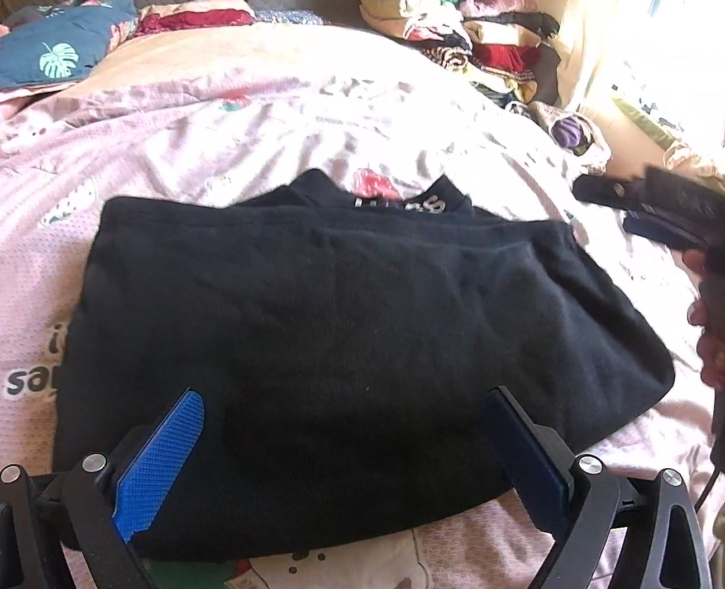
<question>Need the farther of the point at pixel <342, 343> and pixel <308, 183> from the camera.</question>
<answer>Pixel <308, 183>.</answer>
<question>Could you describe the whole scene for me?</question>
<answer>A bed covered with a light pink printed sheet fills most of the view, and a dark item of clothing is spread across it. Piles of folded clothes and a blue cushion with a leaf design sit toward the back, with bright light coming in on the right. Two gripper fingers show at the bottom, and a hand holding another dark device is at the right edge.</answer>
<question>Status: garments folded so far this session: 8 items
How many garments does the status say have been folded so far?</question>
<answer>The status says 8 items have been folded so far.</answer>
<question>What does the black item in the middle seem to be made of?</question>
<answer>It seems to be made of soft fabric.</answer>
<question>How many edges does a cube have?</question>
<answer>A cube has twelve edges.</answer>
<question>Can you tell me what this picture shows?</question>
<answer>A black piece of clothing is laid out on a bed with a patterned pink sheet, with gripper fingers reaching in from the bottom of the view.</answer>
